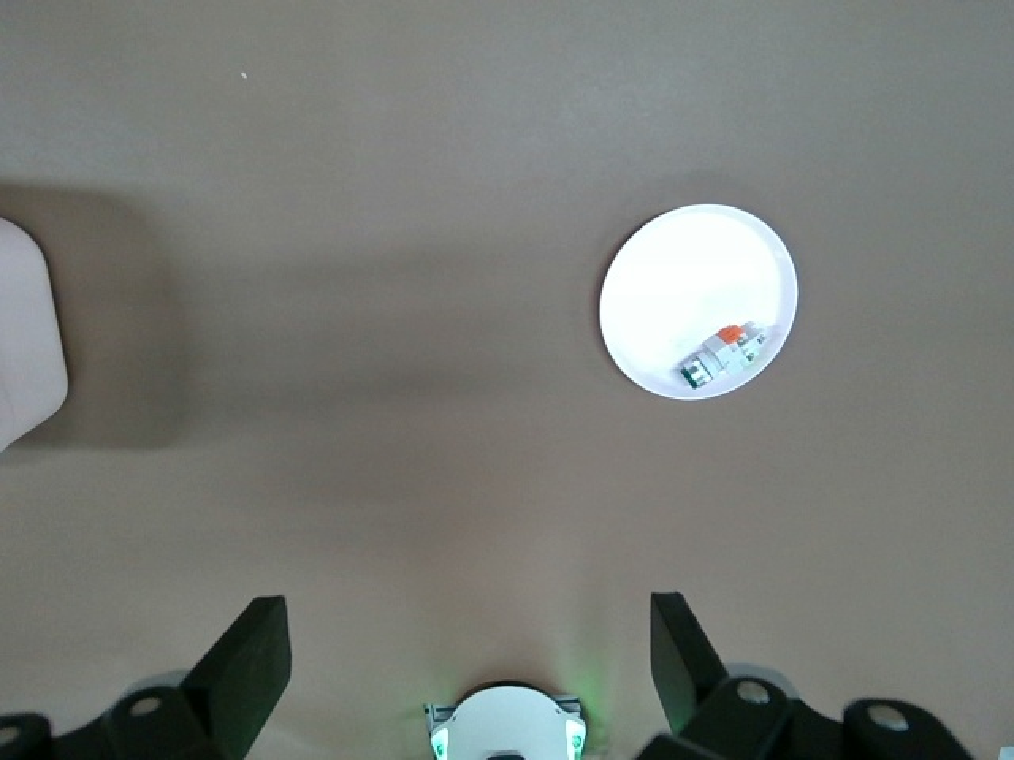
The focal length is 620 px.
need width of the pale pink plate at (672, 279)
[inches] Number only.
7.3
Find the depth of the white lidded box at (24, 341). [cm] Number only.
52.0
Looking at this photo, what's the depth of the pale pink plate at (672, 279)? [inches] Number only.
22.6
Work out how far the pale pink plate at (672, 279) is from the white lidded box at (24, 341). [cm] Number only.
57.4
